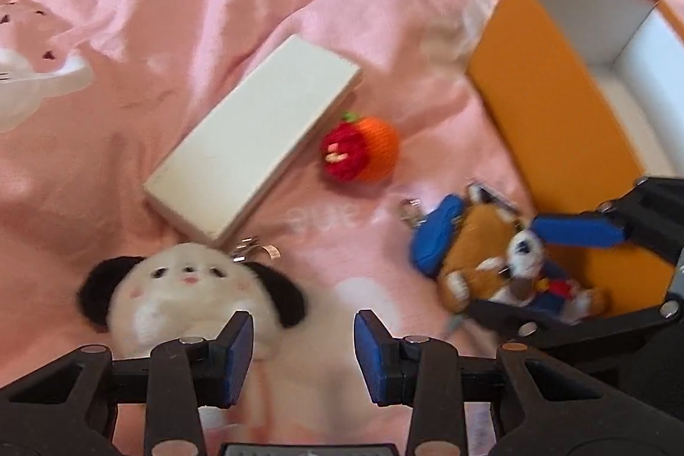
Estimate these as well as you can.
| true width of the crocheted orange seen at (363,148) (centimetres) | 5 |
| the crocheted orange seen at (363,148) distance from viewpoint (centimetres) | 27 |
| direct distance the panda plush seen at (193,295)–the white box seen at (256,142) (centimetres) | 11 |
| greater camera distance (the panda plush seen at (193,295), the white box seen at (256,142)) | white box |
